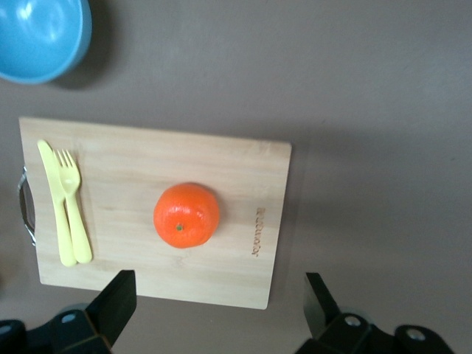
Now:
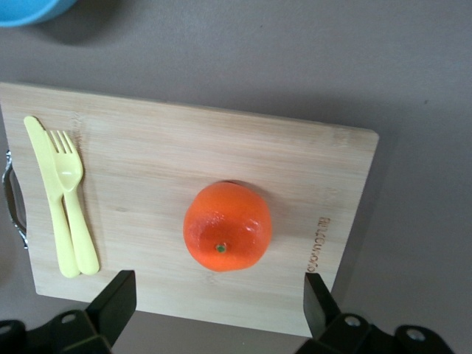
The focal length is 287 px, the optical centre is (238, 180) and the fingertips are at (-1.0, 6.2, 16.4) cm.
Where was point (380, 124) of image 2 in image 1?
[293, 138]
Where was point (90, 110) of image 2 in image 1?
[86, 135]
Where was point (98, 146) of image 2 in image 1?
[92, 161]
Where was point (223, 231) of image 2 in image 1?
[180, 215]
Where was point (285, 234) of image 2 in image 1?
[233, 223]
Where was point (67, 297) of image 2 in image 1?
[66, 285]
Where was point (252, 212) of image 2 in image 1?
[201, 201]
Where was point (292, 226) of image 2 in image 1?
[237, 215]
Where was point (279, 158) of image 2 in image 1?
[223, 165]
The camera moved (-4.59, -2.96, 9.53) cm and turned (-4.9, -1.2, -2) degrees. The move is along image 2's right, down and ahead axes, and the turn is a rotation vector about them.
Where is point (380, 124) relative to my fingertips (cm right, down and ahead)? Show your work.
Same point in image 1: (293, 138)
Lens distortion: small
Without the rotation = (293, 138) rotated by (4.9, 1.2, 2) degrees = (302, 114)
Shift in x = 302 − 380 = -78 px
Pixels from centre = 302 − 238 = 64 px
Depth = (focal length × move right − pixels from centre × move ahead) / shift = (287 × (-4.59) − 64 × 9.53) / (-78) = (-1317.33 − 609.92) / (-78) = -1927.25 / (-78) = 24.7 cm
Right of the camera = (x − centre x) × depth / focal length = (380 − 238) × 24.7 / 287 = 12.2 cm
Down from the camera = (y − centre y) × depth / focal length = (124 − 180) × 24.7 / 287 = -4.8 cm
Offset = (right, down, depth) − fingertips = (12.2, -4.8, 24.7) − (-1.0, 6.2, 16.4) = (13.2, -11.0, 8.3) cm
Is that point where the fingertips would close? no
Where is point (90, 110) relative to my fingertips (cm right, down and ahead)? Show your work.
Same point in image 1: (86, 135)
Lens distortion: small
Without the rotation = (86, 135) rotated by (4.9, 1.2, 2) degrees = (93, 105)
Shift in y = 105 − 110 = -5 px, too small to triangulate
Depth by eye ≈ 24.8 cm
Right of the camera = (x − centre x) × depth / focal length = (90 − 238) × 24.8 / 287 = -12.8 cm
Down from the camera = (y − centre y) × depth / focal length = (110 − 180) × 24.8 / 287 = -6.0 cm
Offset = (right, down, depth) − fingertips = (-12.8, -6.0, 24.8) − (-1.0, 6.2, 16.4) = (-11.8, -12.2, 8.4) cm
Is that point where the fingertips would close? no
